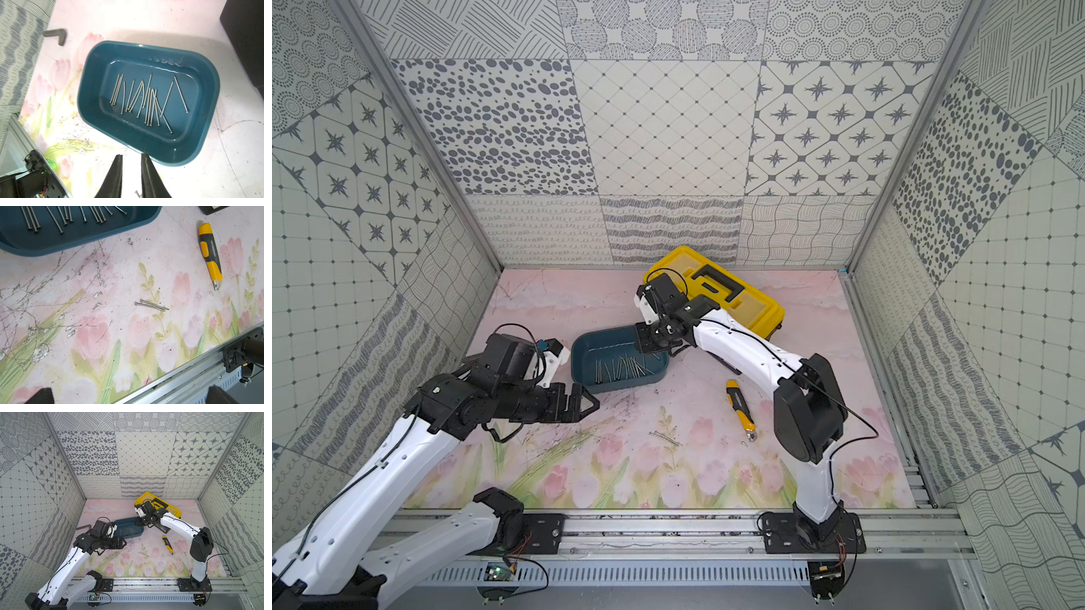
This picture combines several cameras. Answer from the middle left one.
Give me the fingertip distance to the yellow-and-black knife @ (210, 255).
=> approximately 37.9 centimeters
